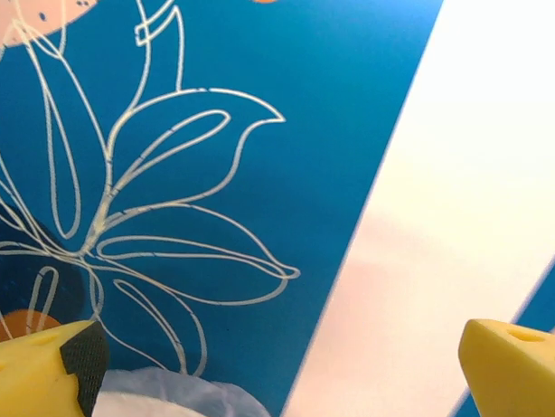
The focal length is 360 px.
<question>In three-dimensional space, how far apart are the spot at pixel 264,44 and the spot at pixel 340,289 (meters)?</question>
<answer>0.151</answer>
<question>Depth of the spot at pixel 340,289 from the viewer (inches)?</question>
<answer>9.0</answer>
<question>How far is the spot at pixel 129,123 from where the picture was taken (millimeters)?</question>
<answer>190</answer>
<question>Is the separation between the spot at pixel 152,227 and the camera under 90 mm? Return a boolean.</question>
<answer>false</answer>
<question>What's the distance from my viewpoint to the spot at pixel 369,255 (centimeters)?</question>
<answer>21.7</answer>
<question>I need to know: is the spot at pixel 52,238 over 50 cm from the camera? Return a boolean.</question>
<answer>false</answer>
